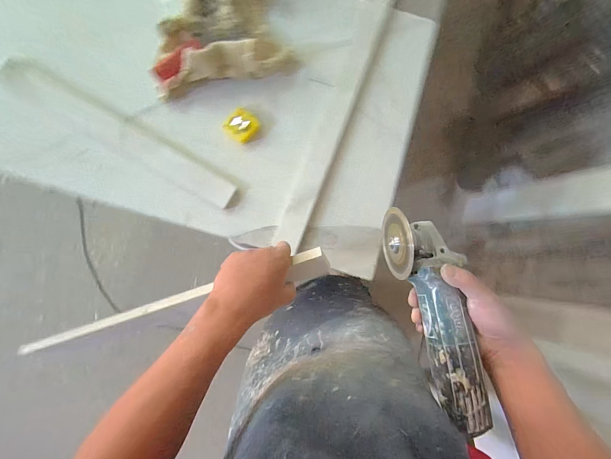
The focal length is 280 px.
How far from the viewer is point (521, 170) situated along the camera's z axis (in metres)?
1.366

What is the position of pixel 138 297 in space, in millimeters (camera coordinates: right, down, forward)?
(-748, 307, 1240)

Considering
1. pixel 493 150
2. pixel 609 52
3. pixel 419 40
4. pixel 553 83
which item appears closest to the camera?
pixel 419 40

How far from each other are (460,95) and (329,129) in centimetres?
130.4

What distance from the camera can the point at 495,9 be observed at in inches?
60.46

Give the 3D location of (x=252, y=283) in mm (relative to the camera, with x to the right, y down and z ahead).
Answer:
(-62, 64, 326)

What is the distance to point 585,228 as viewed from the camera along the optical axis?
1018 mm

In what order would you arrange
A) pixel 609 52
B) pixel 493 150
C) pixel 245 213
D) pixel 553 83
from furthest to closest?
pixel 493 150 > pixel 553 83 > pixel 609 52 > pixel 245 213

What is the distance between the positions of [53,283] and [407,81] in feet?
5.371

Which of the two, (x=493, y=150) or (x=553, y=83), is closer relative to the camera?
(x=553, y=83)

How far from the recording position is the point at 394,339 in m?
0.519

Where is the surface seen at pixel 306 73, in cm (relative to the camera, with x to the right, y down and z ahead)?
(0.3, -32.5, 57.6)

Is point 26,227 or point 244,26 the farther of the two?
point 26,227

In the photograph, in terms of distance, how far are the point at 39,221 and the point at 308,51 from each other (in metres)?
1.405

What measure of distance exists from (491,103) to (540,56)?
0.799 ft

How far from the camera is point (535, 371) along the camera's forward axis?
1.037 feet

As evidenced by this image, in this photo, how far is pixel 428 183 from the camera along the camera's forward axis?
1396mm

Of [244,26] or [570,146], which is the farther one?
[570,146]

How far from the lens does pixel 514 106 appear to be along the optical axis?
1310mm

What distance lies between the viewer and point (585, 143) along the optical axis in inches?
44.37

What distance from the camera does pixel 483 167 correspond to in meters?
1.517

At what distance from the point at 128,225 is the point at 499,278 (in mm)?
1734

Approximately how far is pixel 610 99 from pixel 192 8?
1.432 metres
